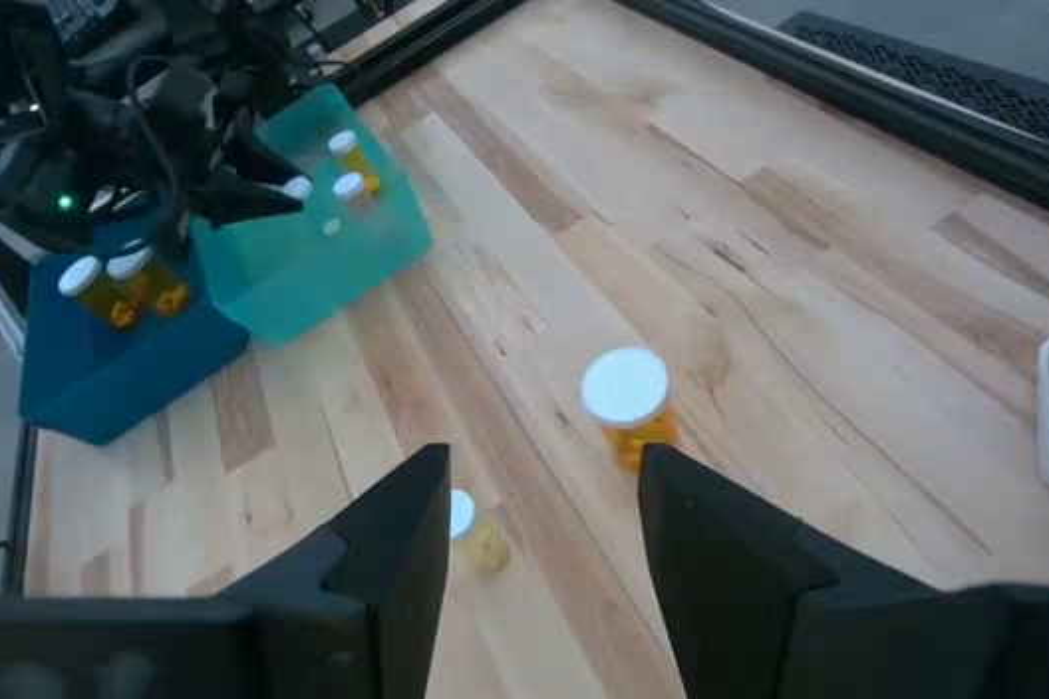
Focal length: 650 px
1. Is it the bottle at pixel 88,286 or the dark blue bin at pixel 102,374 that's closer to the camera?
The dark blue bin
